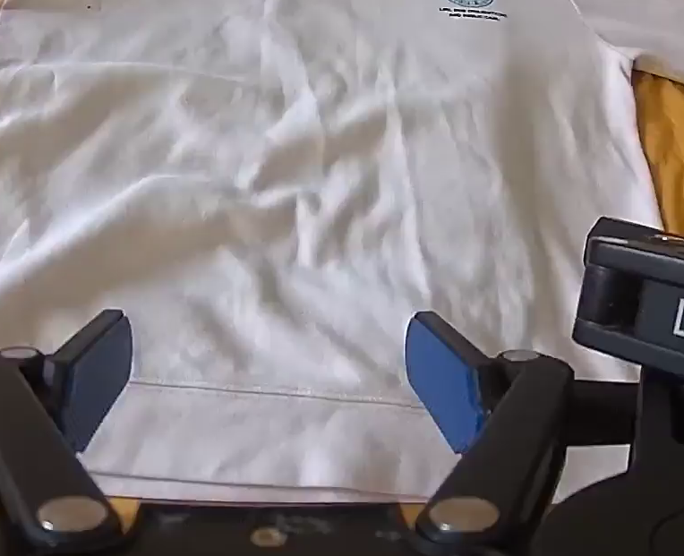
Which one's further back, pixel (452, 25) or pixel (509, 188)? It would be pixel (452, 25).
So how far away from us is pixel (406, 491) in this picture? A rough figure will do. Approximately 13 inches.
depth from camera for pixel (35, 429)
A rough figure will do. Roughly 3 inches from the viewpoint.
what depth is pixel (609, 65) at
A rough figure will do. It's roughly 20 inches from the lens.
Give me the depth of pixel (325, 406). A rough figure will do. 13 inches.
